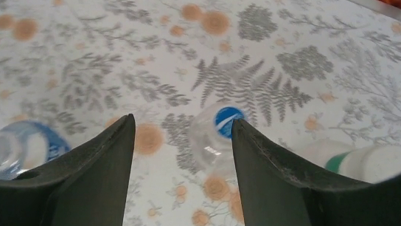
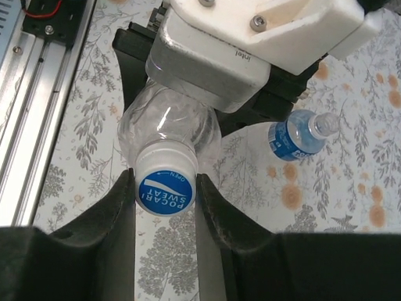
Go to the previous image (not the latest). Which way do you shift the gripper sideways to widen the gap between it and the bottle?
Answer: right
